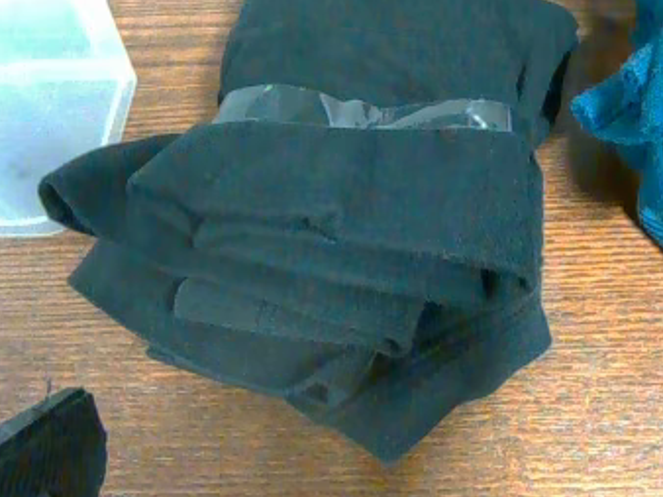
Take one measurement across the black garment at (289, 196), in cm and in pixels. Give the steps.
Physical span: about 13.0 cm
Opposite edges: (76, 159), (540, 240)
Span in pixels = sqrt((540 - 76)^2 + (240 - 159)^2) = 471 px
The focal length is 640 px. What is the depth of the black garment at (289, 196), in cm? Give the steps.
Depth = focal length * physical span / span in pixels = 640 * 13.0 / 471 = 17.7 cm
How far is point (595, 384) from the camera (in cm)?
18.3
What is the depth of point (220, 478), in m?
0.17
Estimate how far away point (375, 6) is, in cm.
21.4
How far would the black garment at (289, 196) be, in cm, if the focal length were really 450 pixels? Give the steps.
Depth = focal length * physical span / span in pixels = 450 * 13.0 / 471 = 12.4 cm
